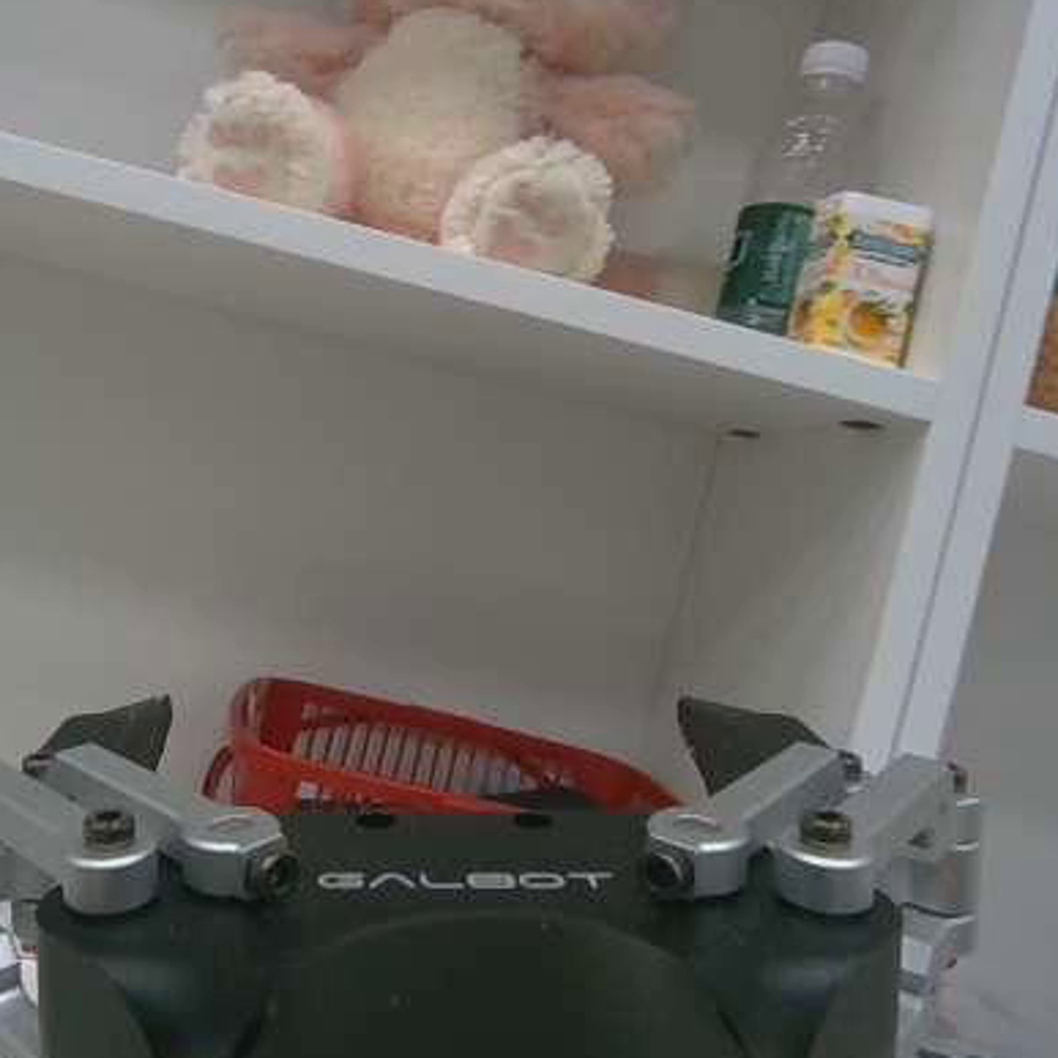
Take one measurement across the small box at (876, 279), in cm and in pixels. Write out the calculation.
Real size: about 4.9 cm
Opposite edges: (804, 263), (916, 288)
Size in the image = sqrt((916 - 804)^2 + (288 - 263)^2) = 115 px
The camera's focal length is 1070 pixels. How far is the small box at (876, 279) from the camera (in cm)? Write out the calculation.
Distance = focal length * real size / size in the image = 1070 * 4.9 / 115 = 45.6 cm
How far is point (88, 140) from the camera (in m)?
0.656
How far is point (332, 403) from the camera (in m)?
0.667
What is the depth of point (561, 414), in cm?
67.5
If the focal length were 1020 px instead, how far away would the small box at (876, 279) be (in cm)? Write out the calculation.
Distance = focal length * real size / size in the image = 1020 * 4.9 / 115 = 43.5 cm
